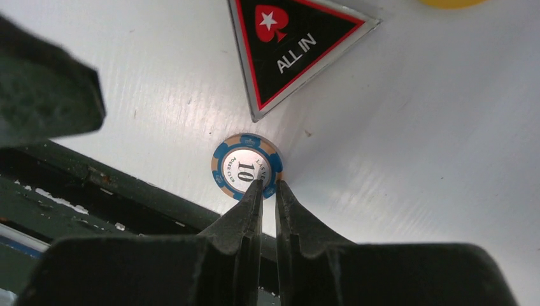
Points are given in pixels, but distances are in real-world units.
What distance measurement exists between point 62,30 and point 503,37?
204 mm

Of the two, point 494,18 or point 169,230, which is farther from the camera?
point 169,230

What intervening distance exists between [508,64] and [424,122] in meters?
0.04

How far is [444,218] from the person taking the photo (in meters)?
0.14

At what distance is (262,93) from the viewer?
0.13 m

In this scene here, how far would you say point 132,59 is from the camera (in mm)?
140

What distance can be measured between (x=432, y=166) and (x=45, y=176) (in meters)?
0.24

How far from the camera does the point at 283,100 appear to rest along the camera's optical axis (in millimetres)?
135

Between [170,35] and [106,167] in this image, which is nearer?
[170,35]

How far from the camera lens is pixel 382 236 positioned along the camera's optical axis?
0.507 feet

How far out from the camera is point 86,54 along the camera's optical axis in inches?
5.63

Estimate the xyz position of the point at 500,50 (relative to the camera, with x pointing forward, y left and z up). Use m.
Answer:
(0.111, -0.093, 0.042)

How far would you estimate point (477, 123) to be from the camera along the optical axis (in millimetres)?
123

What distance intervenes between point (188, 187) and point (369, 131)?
0.351 feet

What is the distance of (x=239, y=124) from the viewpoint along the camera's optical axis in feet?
0.47

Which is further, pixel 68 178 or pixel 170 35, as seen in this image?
pixel 68 178

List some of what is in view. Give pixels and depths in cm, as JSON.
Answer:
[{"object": "black rail", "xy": [95, 185], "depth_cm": 19.4}]

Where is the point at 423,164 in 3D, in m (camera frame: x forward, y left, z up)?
(0.135, -0.074, -0.005)
